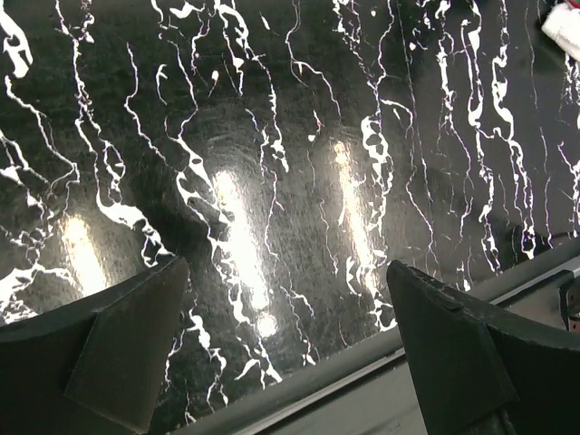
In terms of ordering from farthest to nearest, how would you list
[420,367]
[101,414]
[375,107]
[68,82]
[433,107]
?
[433,107]
[375,107]
[68,82]
[420,367]
[101,414]

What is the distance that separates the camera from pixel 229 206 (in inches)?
10.90

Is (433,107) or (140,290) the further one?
(433,107)

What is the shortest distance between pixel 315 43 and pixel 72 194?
8.61 inches

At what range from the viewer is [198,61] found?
0.26m

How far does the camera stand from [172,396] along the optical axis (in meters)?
0.27

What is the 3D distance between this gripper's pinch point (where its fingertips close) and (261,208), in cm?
14.2

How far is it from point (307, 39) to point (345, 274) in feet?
0.67

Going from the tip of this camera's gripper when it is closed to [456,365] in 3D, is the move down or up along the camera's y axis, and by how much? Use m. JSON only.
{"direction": "down", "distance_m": 0.018}

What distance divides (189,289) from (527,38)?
434mm

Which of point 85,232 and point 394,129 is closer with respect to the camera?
point 85,232

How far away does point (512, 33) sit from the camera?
1.221ft

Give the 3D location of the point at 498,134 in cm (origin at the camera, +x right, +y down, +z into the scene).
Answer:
(22.4, -9.3, 37.9)

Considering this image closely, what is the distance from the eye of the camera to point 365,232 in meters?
0.33

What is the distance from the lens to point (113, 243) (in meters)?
0.25

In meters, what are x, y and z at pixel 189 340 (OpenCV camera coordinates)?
(-0.079, 0.093, 0.275)

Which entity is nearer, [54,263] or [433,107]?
[54,263]

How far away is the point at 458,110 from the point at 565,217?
219 mm

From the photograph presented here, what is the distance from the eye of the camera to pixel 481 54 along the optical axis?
1.178 ft

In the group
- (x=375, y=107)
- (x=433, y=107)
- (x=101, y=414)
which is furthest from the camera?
(x=433, y=107)

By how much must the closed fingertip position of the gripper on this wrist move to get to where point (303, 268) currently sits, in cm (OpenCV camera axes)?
(1.2, 2.2, 15.7)

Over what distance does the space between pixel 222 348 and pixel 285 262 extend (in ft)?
0.28

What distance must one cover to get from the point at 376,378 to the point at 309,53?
12.09 inches

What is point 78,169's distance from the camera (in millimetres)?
236

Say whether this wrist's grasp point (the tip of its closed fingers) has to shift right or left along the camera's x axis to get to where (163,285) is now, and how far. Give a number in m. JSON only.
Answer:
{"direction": "left", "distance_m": 0.042}

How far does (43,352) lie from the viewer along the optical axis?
0.06 meters

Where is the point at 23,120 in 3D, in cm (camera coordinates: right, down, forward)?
(-17.1, -6.4, 22.2)
